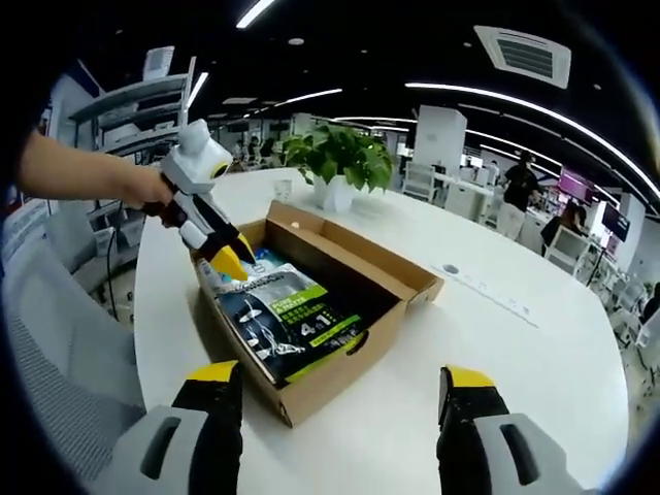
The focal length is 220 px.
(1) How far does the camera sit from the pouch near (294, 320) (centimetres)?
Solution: I'd say 20.9 cm.
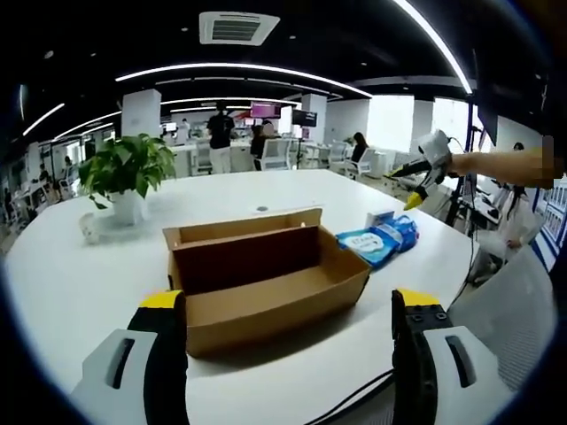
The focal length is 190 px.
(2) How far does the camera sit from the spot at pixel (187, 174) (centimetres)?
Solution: I'd say 281.3 cm.
